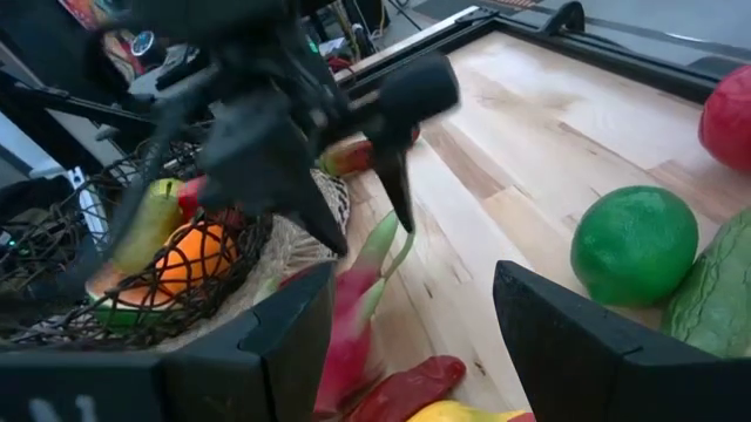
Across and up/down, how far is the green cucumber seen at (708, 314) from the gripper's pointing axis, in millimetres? right 161mm, then down 63mm
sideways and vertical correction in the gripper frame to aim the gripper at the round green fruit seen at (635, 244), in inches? right 5.3in, then down 1.4in
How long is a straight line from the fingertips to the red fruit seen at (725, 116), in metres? 0.292m
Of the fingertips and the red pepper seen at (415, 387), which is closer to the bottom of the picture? the red pepper seen at (415, 387)
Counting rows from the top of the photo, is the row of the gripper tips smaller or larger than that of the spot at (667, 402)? smaller
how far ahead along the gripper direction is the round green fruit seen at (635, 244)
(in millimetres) 105mm
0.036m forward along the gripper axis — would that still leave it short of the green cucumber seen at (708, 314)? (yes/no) yes
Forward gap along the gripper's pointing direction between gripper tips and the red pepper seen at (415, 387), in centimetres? 9.1cm
